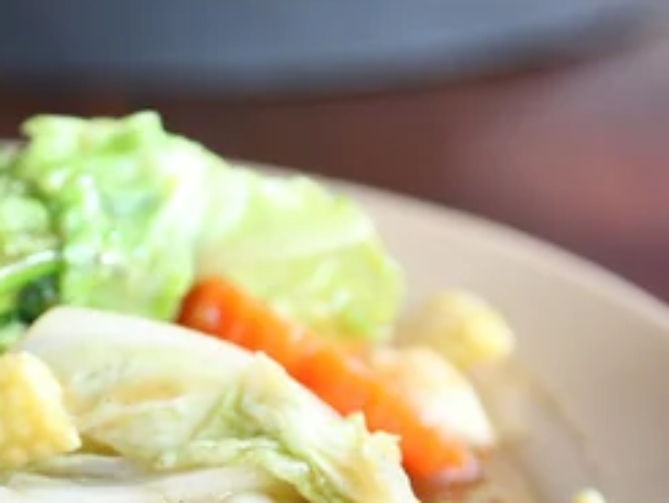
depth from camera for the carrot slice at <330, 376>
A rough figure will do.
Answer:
I'd say 23 inches.
